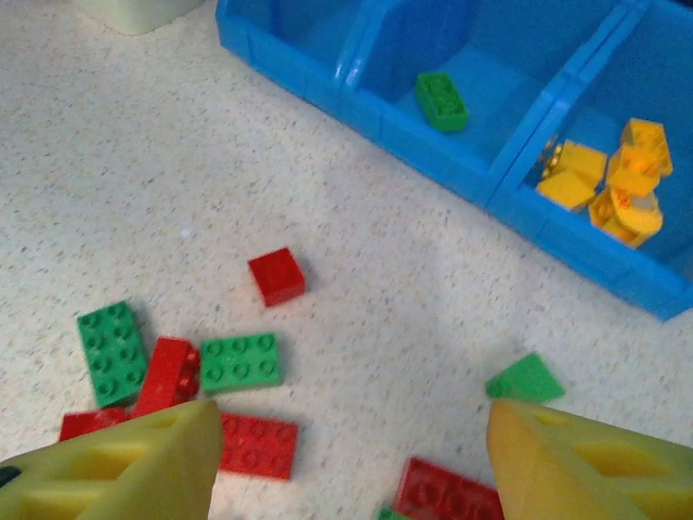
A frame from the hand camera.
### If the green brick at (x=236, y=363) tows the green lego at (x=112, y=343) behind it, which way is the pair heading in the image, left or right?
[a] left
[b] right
[b] right

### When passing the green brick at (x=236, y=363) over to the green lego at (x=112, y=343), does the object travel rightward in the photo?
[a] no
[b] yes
[a] no

